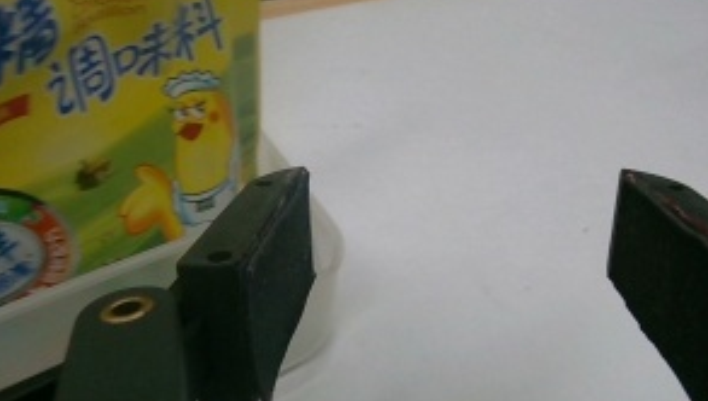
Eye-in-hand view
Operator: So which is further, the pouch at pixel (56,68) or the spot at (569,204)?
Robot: Looks like the spot at (569,204).
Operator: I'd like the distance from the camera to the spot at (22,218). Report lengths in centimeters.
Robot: Estimated at 14.8 centimeters.
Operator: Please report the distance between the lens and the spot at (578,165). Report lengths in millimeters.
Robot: Around 301 millimeters.
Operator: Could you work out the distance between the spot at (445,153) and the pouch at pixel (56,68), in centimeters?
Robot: About 21.6 centimeters.
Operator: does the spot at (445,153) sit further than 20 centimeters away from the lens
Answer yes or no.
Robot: yes
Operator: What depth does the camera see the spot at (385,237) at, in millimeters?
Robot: I'd say 263 millimeters.
